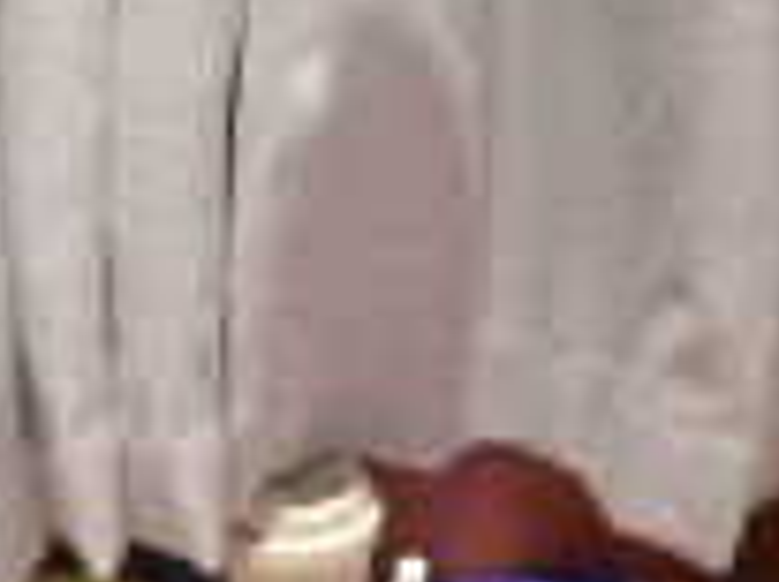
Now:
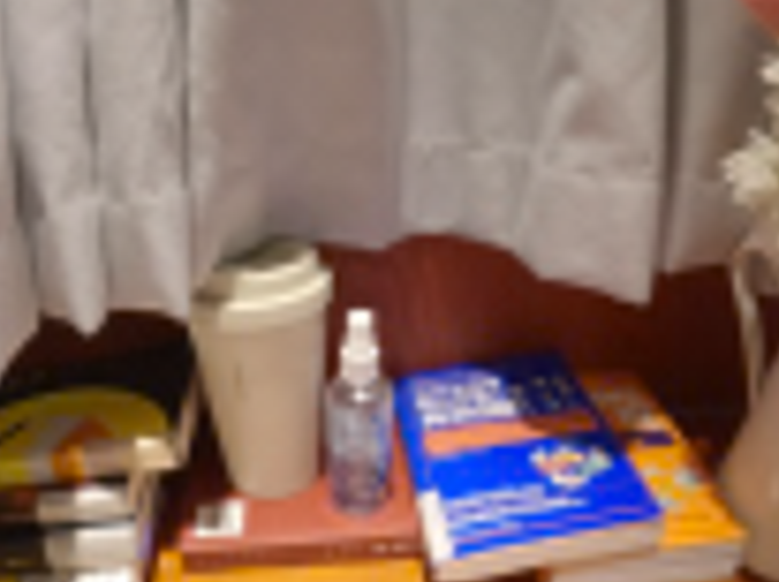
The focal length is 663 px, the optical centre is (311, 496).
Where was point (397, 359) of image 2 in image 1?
[441, 569]
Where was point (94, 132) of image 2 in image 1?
[115, 349]
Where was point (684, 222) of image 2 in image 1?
[773, 458]
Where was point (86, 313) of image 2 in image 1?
[101, 560]
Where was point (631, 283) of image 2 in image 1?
[715, 553]
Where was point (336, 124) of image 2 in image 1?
[403, 334]
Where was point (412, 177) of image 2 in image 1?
[479, 382]
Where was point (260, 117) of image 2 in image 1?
[316, 331]
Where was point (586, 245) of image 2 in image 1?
[670, 504]
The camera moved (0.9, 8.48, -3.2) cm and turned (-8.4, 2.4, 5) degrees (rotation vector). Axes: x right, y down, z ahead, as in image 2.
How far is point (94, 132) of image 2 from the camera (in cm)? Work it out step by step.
Same point in image 1: (115, 349)
Lens distortion: too large to triangulate
Estimated depth ≈ 26.2 cm
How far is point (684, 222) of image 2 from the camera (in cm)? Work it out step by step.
Same point in image 1: (773, 458)
Lens distortion: too large to triangulate
Estimated depth ≈ 35.4 cm
